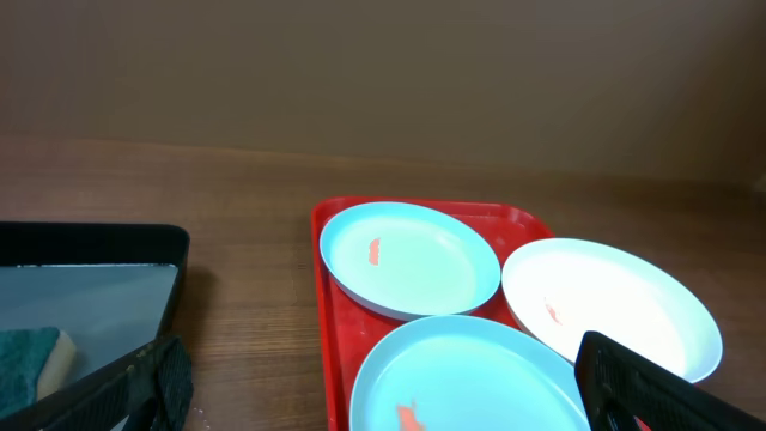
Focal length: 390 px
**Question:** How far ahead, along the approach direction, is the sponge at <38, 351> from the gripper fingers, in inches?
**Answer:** 4.0 inches

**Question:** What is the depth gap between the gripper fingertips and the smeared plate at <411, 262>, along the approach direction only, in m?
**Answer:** 0.276 metres

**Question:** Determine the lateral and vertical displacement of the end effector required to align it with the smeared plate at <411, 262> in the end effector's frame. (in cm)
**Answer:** Right by 2.9 centimetres and down by 15.2 centimetres

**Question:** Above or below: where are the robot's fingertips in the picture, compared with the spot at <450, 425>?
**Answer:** Above

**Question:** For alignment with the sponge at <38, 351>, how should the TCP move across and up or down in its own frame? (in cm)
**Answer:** Left by 20.8 centimetres and down by 10.4 centimetres

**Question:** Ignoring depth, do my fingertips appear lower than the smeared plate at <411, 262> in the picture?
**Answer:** Yes

